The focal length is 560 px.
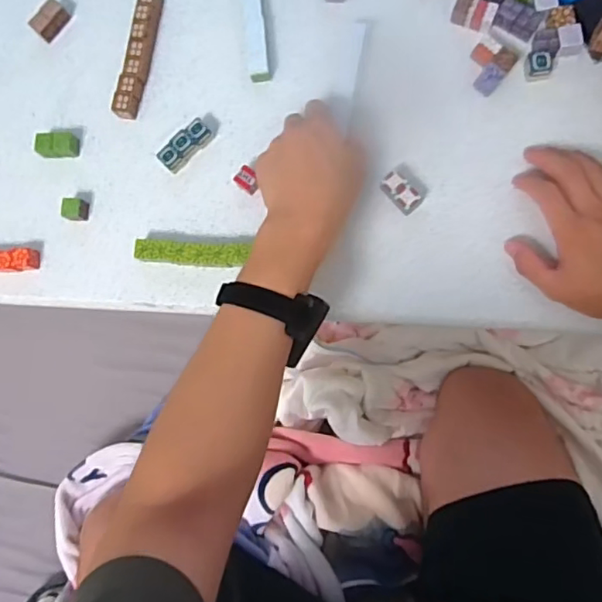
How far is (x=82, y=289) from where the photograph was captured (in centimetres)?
63.8

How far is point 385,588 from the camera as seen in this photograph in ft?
2.391

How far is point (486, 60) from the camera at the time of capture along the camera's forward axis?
0.564m

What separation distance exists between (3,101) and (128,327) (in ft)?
1.355

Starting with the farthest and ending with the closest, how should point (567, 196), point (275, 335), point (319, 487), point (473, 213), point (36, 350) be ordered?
1. point (36, 350)
2. point (319, 487)
3. point (473, 213)
4. point (567, 196)
5. point (275, 335)

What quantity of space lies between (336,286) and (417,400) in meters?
0.284

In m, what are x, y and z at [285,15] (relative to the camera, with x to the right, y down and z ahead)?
(-0.016, -0.312, 0.621)

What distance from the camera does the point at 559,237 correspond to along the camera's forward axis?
516 millimetres

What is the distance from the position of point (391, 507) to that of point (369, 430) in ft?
0.346

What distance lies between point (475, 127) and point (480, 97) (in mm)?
30

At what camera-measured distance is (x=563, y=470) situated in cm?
63.3

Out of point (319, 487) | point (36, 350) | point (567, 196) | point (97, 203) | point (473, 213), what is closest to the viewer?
point (567, 196)

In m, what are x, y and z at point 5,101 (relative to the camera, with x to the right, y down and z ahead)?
(-0.355, -0.239, 0.682)

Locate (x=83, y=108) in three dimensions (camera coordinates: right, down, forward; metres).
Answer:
(-0.253, -0.224, 0.664)

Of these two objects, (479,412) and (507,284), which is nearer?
(507,284)

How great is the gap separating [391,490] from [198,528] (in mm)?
422

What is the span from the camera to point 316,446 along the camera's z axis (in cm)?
76.7

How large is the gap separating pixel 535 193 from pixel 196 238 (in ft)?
1.118

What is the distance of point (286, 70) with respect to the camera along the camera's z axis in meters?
0.614

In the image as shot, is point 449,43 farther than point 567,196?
Yes

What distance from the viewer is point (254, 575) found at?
67.7cm

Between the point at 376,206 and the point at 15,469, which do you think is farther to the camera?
the point at 15,469

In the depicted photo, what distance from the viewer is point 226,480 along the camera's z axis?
1.343 feet
